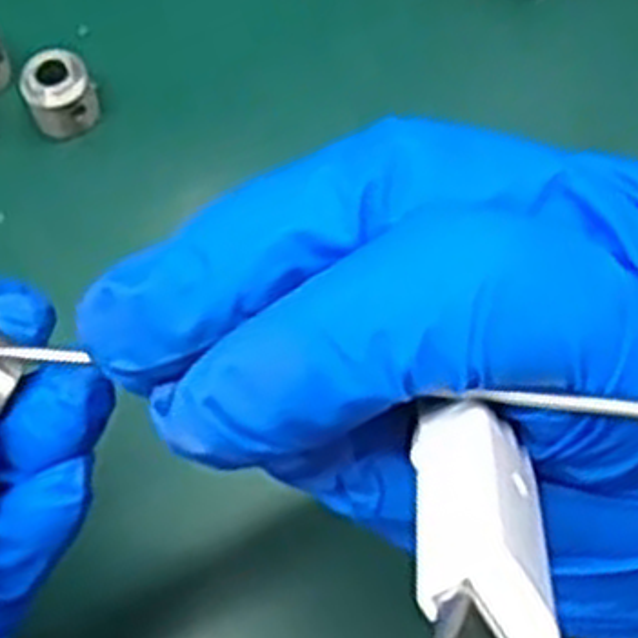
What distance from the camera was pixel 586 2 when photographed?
0.372 metres

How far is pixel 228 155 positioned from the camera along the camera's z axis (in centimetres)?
35.8

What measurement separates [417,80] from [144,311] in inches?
7.36

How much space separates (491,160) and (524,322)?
0.027 meters

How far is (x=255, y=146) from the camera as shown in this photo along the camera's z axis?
0.359 meters

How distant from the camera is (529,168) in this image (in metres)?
0.183

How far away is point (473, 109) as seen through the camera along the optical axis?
0.361 meters

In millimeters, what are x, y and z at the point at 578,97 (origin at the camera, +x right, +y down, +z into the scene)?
(66, -56, 366)

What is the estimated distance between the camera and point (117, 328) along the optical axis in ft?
0.644

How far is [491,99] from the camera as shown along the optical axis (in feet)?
1.189

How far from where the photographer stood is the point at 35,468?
0.231 meters

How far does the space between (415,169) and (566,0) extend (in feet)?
0.678

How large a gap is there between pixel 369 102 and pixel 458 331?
202 mm

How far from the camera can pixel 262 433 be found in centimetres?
18.1

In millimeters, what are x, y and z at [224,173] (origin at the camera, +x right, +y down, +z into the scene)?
(-23, -36, 357)

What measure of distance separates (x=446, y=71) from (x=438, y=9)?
1.8cm

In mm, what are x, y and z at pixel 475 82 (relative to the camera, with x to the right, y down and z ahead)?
(39, -59, 363)
